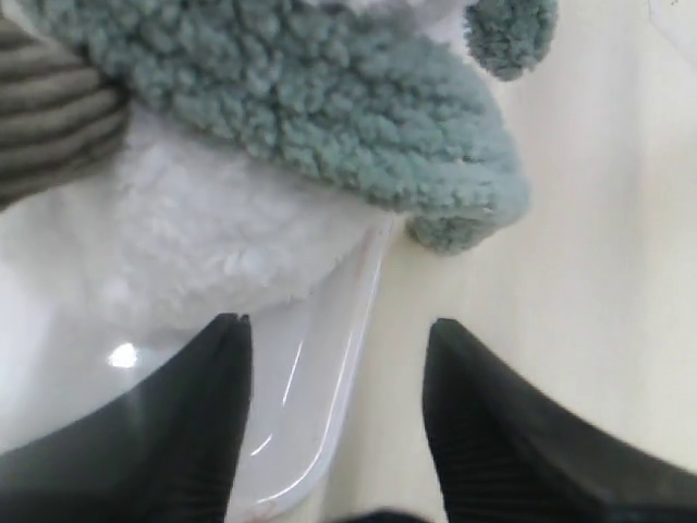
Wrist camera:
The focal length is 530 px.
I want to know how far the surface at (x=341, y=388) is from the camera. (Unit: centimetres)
Roughly 18.8 centimetres

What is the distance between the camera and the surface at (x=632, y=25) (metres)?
Roughly 0.289 metres

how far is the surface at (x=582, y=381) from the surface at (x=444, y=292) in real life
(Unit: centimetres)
Roughly 6.7 centimetres

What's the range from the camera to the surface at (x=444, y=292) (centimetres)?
Roughly 21.1 centimetres

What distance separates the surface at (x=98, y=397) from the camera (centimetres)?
Roughly 16.5 centimetres

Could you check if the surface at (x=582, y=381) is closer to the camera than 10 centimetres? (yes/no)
No

